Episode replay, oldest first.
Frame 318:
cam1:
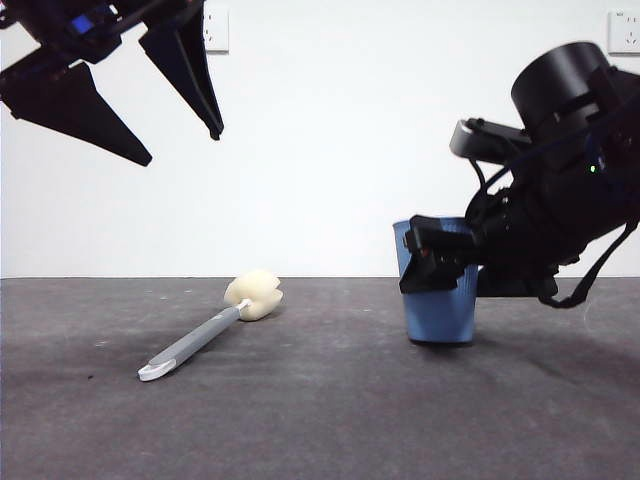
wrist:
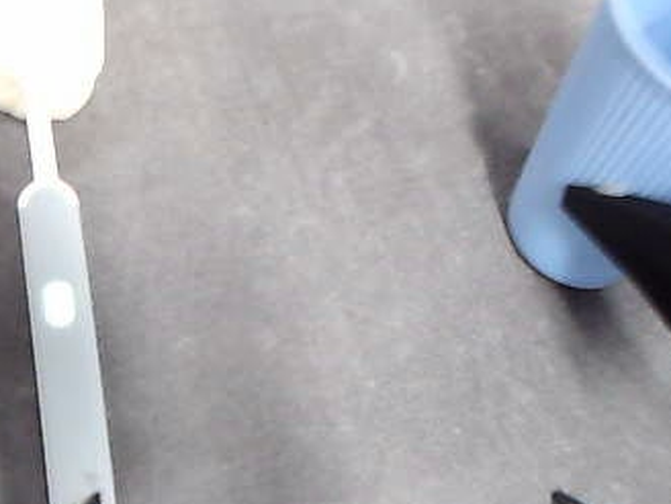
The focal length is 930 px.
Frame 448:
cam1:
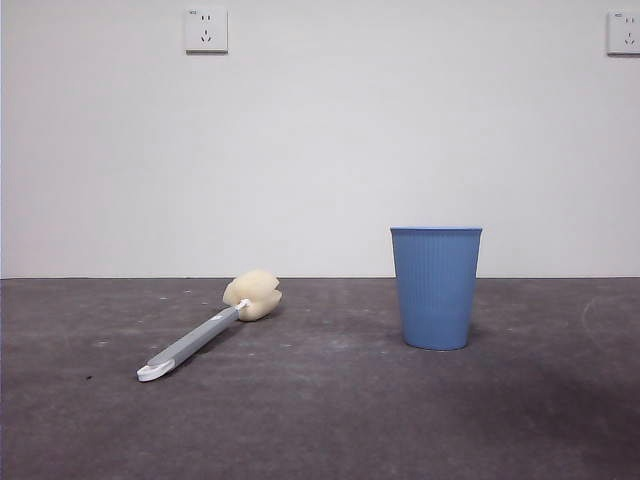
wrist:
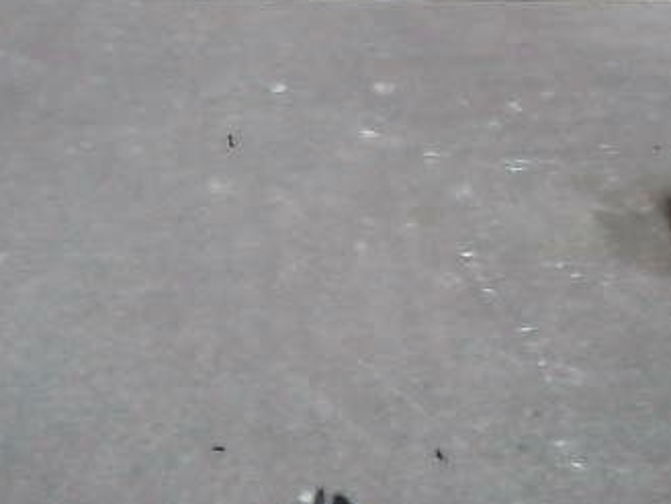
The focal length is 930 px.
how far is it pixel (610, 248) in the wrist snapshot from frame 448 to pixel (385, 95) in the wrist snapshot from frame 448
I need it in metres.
Approx. 0.198 m
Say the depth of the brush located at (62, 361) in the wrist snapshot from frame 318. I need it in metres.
Approx. 0.281 m
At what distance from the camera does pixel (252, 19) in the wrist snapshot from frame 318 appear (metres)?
Approx. 0.395 m
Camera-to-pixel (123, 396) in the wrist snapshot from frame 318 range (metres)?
Approx. 0.300 m
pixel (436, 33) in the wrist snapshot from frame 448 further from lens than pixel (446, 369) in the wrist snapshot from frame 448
Yep
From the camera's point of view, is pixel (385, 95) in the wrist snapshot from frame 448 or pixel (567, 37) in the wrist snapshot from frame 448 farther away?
Pixel (567, 37) in the wrist snapshot from frame 448
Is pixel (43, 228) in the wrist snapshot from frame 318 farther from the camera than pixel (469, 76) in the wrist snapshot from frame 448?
Nope
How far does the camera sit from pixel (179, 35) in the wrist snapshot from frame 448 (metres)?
Approx. 0.647 m
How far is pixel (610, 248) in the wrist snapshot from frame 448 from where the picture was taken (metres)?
Approx. 0.423 m
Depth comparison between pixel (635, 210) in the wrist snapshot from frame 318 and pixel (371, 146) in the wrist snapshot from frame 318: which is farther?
Pixel (371, 146) in the wrist snapshot from frame 318
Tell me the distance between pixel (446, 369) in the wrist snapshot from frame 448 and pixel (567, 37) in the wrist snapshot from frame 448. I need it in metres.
Approx. 0.406 m
